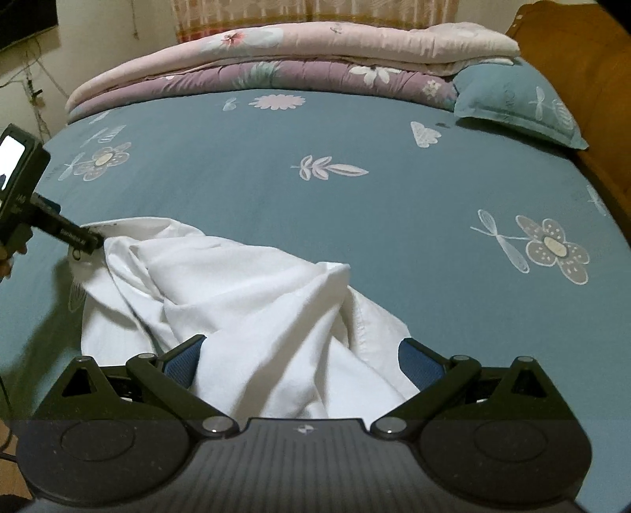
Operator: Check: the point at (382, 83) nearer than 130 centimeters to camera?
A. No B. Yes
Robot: B
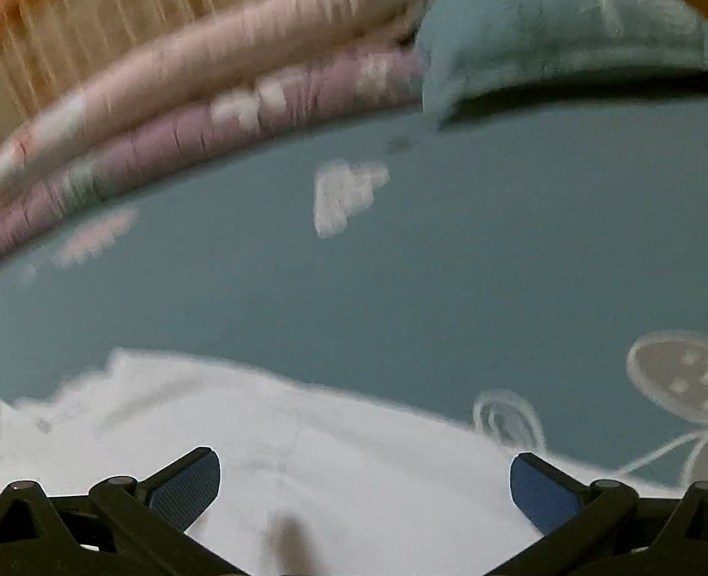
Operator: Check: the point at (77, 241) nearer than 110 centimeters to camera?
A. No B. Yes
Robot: B
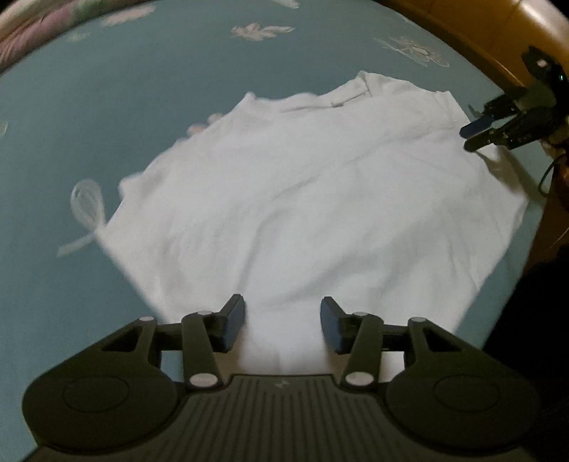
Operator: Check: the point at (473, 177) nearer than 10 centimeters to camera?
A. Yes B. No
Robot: B
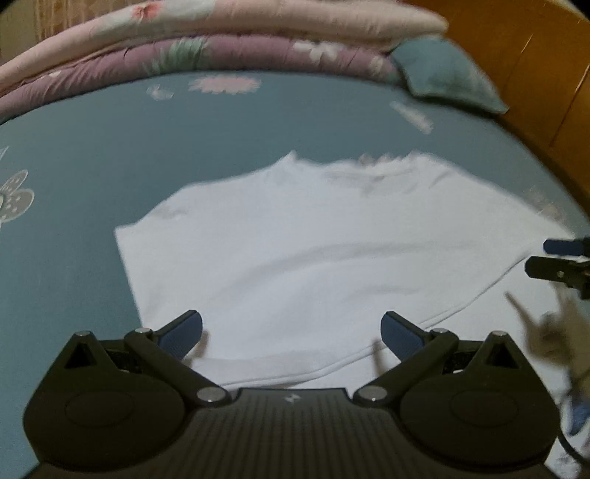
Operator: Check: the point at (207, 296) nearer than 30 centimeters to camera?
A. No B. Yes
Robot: B
